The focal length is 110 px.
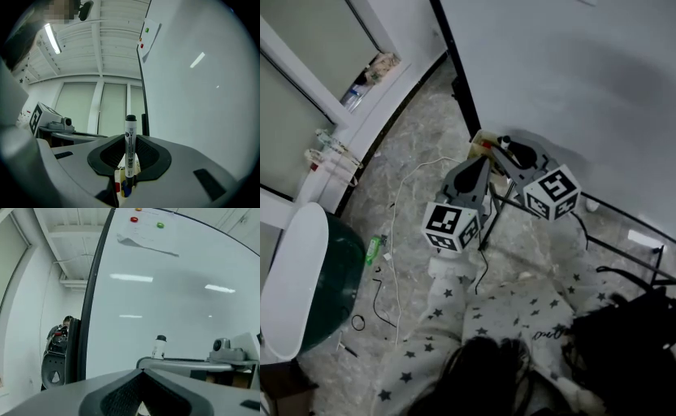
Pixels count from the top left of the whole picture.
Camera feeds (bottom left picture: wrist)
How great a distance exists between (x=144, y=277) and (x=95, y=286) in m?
0.122

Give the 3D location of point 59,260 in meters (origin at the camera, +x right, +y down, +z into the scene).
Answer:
(-1.407, -1.035, 1.950)

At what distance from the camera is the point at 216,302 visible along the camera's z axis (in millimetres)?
274

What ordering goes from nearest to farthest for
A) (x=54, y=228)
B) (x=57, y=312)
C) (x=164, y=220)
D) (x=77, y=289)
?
(x=164, y=220) → (x=54, y=228) → (x=57, y=312) → (x=77, y=289)

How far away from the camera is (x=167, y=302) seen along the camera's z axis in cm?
25.6

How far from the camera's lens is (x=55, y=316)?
233.3cm

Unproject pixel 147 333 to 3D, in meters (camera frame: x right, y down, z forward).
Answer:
(0.038, 0.046, 0.231)

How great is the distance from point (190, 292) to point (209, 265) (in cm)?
16.9

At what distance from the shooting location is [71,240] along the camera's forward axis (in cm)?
164.1

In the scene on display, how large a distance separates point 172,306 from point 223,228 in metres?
2.100

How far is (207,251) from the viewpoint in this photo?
34.2 cm

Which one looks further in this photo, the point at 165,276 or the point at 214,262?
the point at 214,262

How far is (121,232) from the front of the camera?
1.003ft

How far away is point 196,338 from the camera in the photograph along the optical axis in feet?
0.776

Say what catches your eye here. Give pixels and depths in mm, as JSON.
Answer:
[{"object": "marker", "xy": [161, 345], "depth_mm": 136}]

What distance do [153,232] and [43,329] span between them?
2.450 meters

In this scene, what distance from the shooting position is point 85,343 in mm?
209

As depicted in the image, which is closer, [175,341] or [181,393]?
[181,393]
